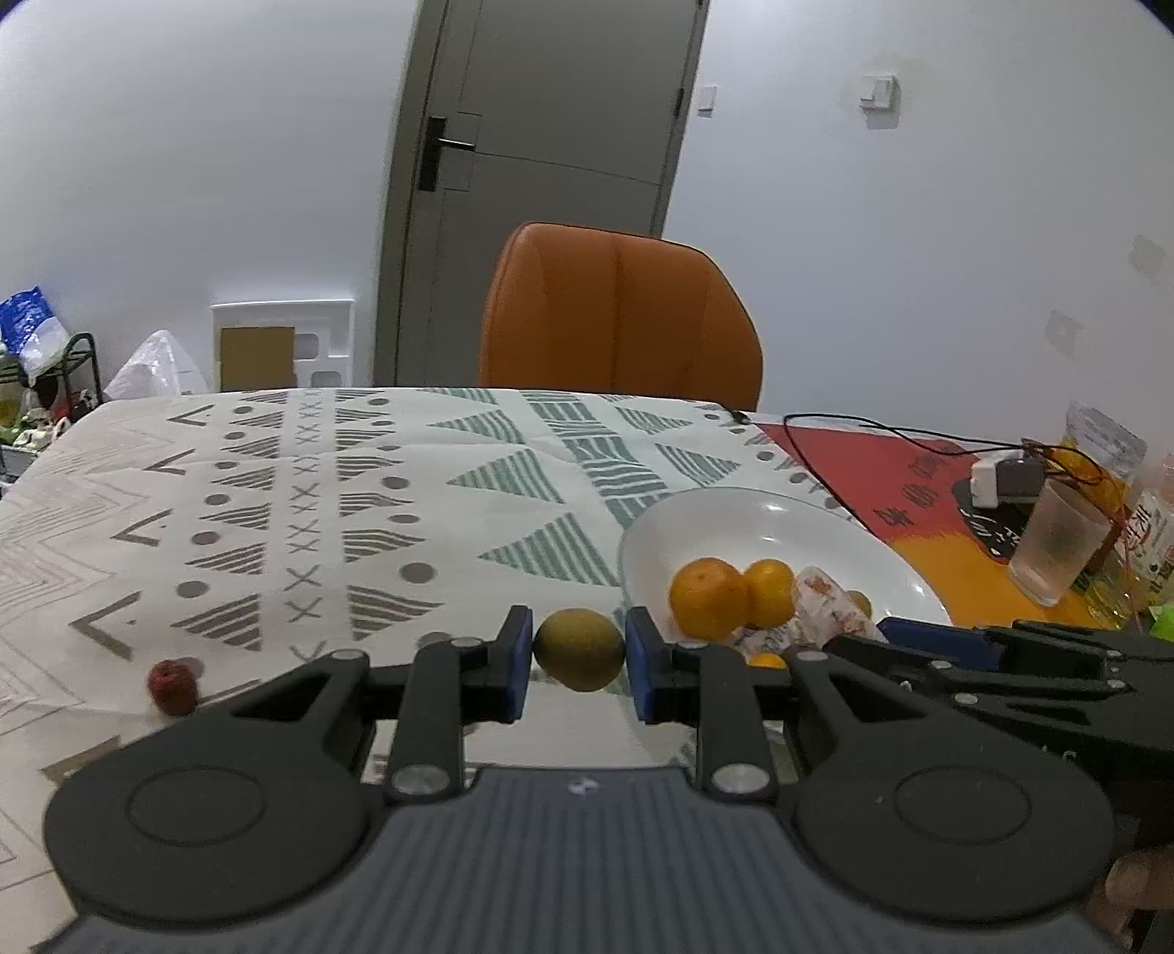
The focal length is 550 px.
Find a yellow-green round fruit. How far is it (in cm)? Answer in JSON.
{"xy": [578, 648], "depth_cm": 13.3}
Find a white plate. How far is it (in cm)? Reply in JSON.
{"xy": [742, 514], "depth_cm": 35.0}
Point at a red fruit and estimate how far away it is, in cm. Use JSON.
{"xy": [173, 687], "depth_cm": 17.0}
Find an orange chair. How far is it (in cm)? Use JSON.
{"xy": [621, 316], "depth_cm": 82.5}
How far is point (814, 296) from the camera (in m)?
1.110
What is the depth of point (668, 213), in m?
1.644
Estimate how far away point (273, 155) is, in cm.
116.6
